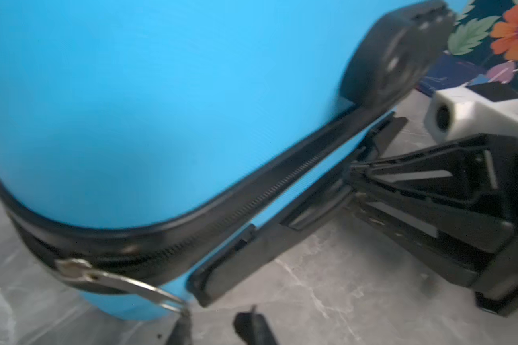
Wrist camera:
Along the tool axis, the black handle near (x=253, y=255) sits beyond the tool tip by 4.8 centimetres.
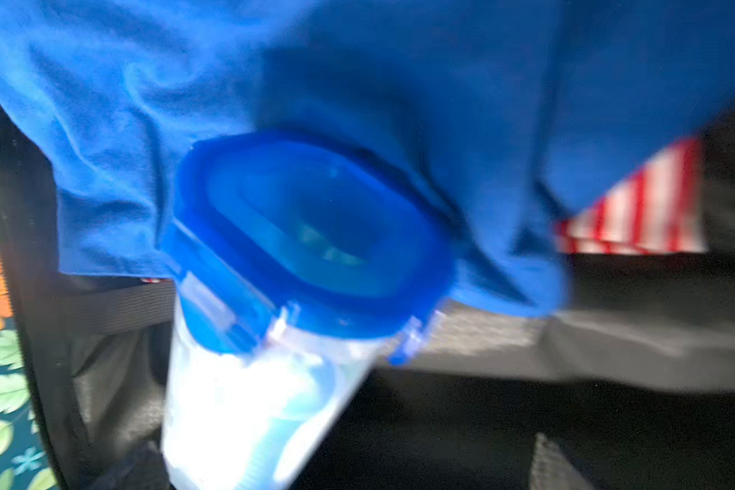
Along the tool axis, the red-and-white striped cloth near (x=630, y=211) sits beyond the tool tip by 3.9 centimetres.
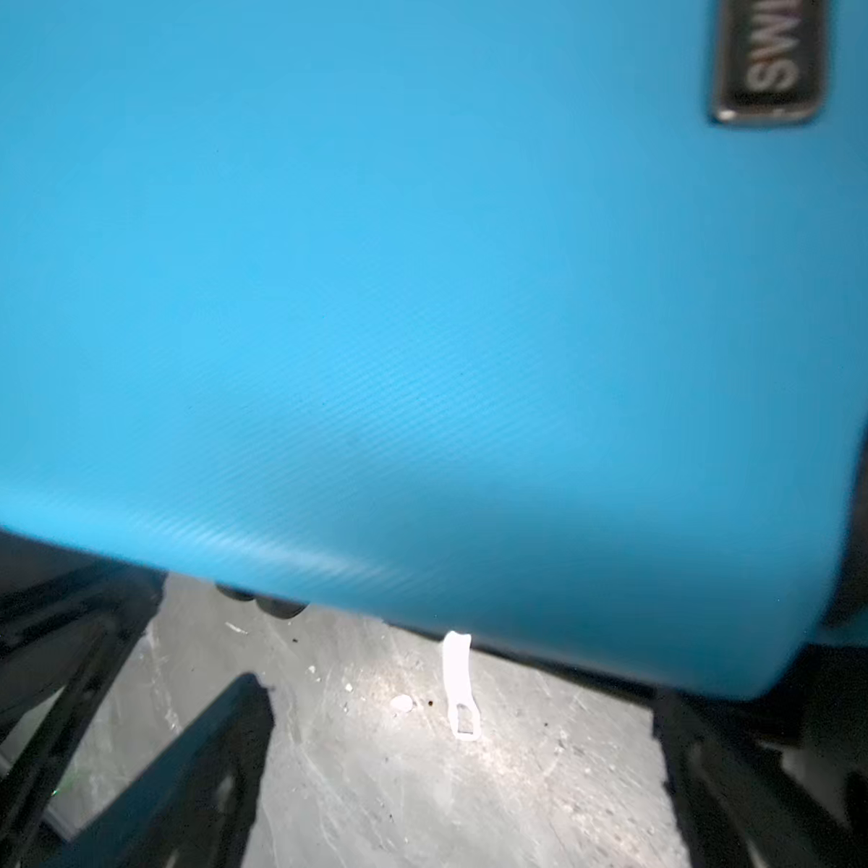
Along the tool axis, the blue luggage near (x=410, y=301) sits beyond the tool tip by 1.7 centimetres.
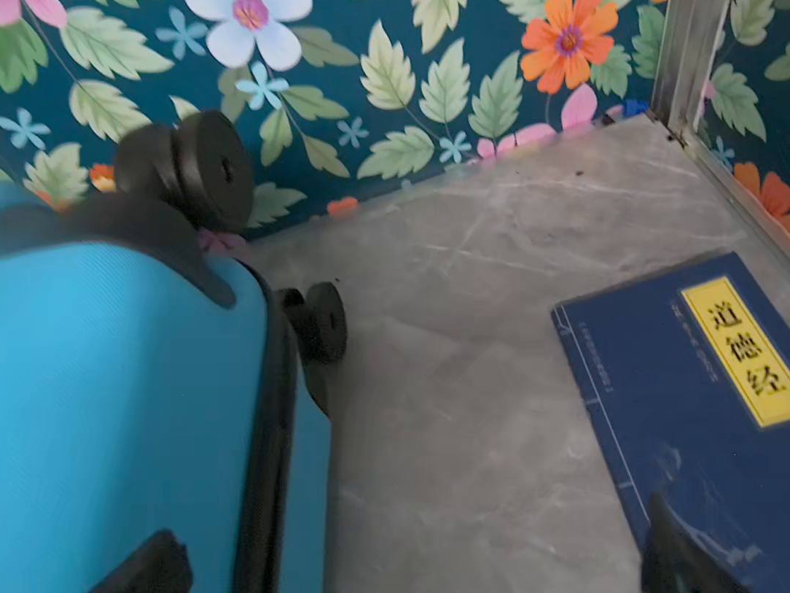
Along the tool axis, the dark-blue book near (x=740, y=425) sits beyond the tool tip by 14.9 centimetres.
